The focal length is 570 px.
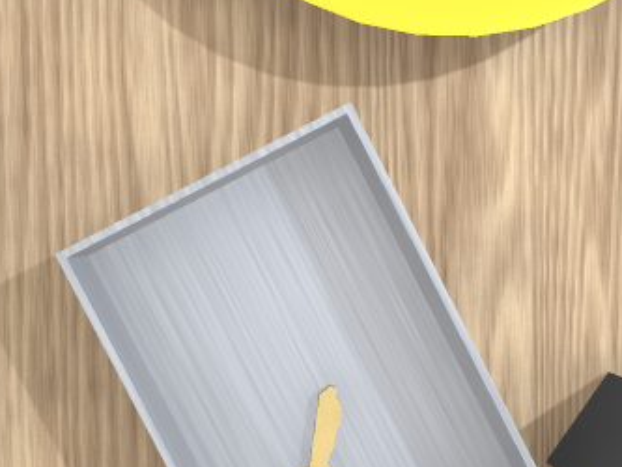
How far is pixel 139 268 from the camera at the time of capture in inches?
7.10

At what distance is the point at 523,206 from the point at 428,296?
4.6cm

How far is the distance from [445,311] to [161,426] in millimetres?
91

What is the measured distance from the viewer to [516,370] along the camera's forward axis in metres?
0.193

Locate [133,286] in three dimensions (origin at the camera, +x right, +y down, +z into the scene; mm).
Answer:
(-57, 17, 180)

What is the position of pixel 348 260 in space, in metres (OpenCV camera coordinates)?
(0.012, 0.009, 0.186)

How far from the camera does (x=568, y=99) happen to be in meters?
0.196

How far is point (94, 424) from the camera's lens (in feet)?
0.596

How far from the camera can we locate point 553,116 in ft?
0.640

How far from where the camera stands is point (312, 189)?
7.29 inches

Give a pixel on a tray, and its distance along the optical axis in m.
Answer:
[258, 359], 0.183 m

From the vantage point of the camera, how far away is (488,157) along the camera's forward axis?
19.3 centimetres

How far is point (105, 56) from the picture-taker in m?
0.183
